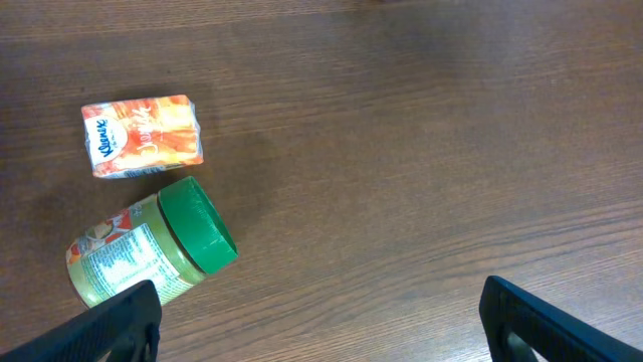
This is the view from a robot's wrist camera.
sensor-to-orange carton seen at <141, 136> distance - 23.8 centimetres
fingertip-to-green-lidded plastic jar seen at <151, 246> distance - 13.5 centimetres
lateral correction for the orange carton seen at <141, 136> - 13.2 centimetres left
